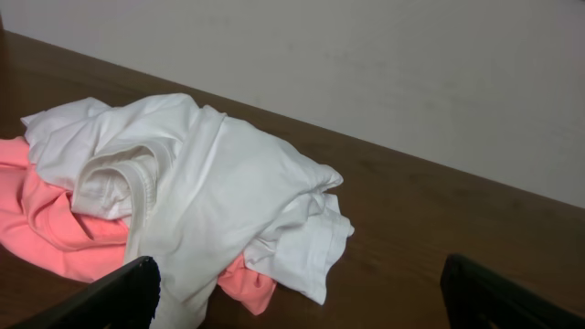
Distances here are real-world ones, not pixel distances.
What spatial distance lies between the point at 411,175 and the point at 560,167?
372 mm

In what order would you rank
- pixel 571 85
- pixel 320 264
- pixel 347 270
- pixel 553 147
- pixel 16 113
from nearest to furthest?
pixel 320 264
pixel 347 270
pixel 16 113
pixel 571 85
pixel 553 147

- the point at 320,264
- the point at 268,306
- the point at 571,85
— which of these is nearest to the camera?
the point at 268,306

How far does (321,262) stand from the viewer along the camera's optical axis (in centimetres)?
29.6

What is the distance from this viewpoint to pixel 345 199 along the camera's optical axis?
43.4 centimetres

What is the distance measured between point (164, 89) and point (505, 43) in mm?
625

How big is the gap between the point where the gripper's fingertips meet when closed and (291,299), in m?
0.20

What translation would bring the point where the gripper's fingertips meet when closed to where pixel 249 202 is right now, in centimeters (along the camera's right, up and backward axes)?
(-3.8, 0.1, -16.4)

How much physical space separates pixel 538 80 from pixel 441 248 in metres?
0.41

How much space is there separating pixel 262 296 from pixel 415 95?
49.3 cm

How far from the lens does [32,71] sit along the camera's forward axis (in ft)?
1.52

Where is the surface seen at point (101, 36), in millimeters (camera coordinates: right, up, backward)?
(-364, 243, -553)

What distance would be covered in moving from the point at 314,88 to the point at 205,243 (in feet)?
1.39

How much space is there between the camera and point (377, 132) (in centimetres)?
62.7

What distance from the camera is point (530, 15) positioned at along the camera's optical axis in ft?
1.64

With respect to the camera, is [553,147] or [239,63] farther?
[553,147]

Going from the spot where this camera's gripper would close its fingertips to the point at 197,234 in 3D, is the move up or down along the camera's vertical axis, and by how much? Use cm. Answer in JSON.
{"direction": "down", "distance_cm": 2.2}

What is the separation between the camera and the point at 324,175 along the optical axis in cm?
31.8

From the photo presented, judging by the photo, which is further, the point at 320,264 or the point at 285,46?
the point at 285,46

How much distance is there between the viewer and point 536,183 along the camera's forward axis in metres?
0.67

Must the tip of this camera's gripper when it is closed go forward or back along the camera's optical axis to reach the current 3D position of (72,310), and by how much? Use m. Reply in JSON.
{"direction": "back", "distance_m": 0.034}

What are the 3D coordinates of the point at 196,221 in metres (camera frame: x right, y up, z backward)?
(-0.080, -0.046, -0.243)

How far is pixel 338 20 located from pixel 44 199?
48.7cm

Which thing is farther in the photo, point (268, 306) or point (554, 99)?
point (554, 99)

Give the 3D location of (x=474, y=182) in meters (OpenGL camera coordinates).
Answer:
(0.387, -0.037, -0.635)

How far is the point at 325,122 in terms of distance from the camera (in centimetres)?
62.1

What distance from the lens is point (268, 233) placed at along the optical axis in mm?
263
